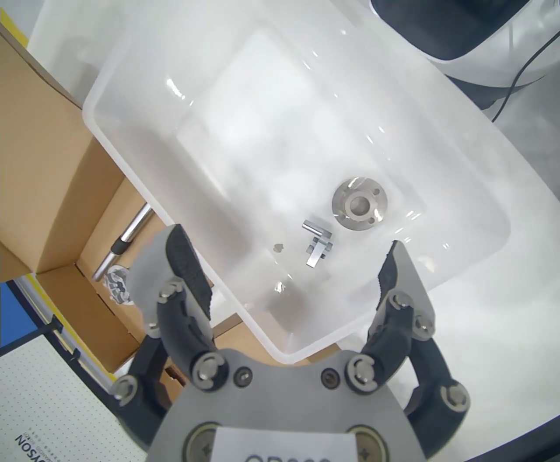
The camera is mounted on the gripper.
How wide does the hand have to open to take the round metal flange located at (360, 199)?
Options: 3 cm | 6 cm | 2 cm | 9 cm
=> 6 cm
